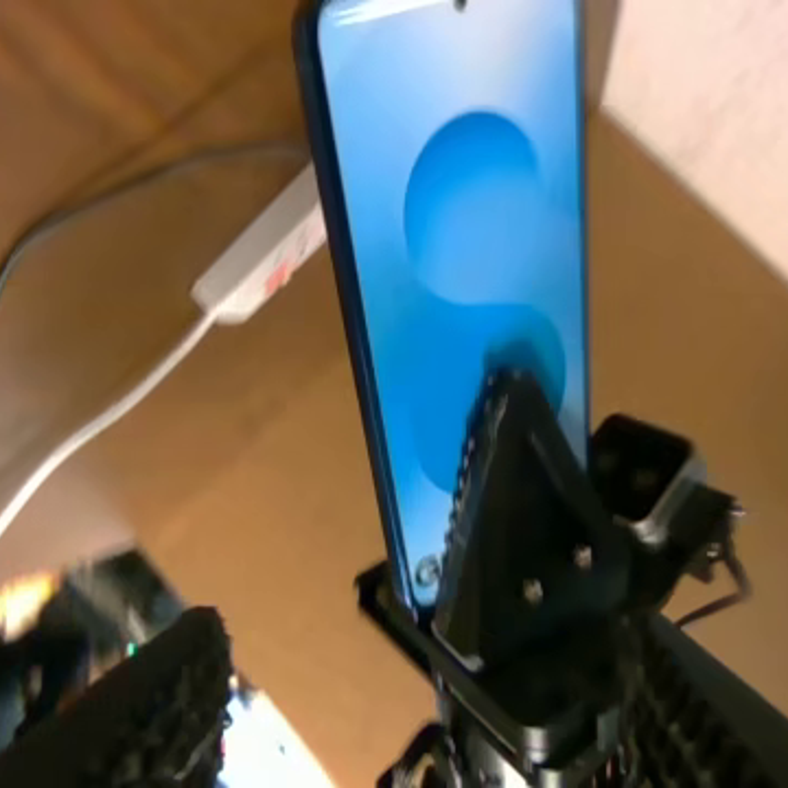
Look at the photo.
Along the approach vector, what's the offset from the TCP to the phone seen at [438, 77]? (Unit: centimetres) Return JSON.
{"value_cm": 9}

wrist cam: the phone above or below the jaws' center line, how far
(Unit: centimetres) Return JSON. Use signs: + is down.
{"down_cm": -7}

